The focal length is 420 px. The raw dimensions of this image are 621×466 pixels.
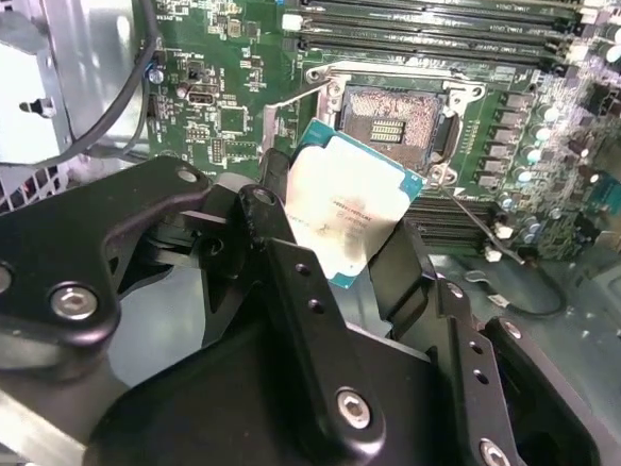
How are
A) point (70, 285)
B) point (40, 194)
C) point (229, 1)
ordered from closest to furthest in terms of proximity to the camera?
point (70, 285)
point (229, 1)
point (40, 194)

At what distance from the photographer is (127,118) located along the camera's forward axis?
260 mm

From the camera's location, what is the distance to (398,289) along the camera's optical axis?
0.135 meters

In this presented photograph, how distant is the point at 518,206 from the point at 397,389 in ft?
0.812

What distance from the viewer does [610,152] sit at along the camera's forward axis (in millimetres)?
256

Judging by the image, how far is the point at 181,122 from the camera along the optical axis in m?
0.249

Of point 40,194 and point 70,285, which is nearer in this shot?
point 70,285

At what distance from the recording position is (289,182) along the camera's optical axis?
0.138 m

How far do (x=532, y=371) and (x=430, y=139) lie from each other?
7.10 inches

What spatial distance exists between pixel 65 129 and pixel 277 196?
4.44 inches

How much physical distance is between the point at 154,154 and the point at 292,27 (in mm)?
117

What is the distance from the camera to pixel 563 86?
0.241 metres

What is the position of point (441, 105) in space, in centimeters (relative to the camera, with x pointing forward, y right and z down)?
(24.2, 7.6, -7.4)

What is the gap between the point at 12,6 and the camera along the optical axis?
0.701ft

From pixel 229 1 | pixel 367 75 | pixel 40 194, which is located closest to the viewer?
pixel 229 1

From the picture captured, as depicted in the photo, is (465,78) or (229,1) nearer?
(229,1)

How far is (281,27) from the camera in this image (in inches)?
8.67

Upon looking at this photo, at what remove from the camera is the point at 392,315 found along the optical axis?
0.134 meters

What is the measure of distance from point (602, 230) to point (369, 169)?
0.713 feet

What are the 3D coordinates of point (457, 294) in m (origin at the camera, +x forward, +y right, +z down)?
(0.119, 0.042, 0.017)

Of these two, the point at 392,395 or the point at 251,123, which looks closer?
the point at 392,395

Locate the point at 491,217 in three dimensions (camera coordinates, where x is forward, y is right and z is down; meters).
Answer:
(0.285, 0.123, -0.011)

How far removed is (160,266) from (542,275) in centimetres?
28.7
